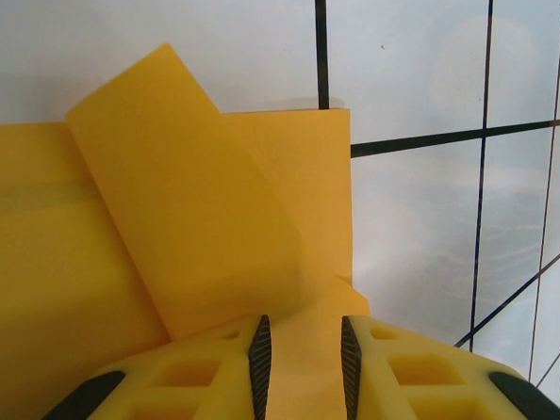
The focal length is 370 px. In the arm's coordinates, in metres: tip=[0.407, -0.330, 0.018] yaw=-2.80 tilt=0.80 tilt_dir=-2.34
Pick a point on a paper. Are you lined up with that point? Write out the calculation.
Paper: pixel (311, 203)
Spot straight below the gripper: (290, 323)
Error right in the picture ≈ 0.008 m
Error up in the picture ≈ 0.031 m
Picture right, in the arm's axes = (cos(yaw), sin(yaw)) = (cos(-2.80), sin(-2.80)) = (-0.942, -0.335)
Picture up, in the arm's axes = (-sin(yaw), cos(yaw)) = (0.335, -0.942)
Move = error right × picture right + error up × picture up = 0.008 × (-0.942, -0.335) + 0.031 × (0.335, -0.942) = (0.003, -0.032) m
Target = tip + move = (0.407, -0.330) + (0.003, -0.032) = (0.410, -0.362) m
Distance to move = √(0.003² + (-0.032)²) = 0.032 m
Lined up (within 0.02 m)? 0.032 ≥ 0.02, so no
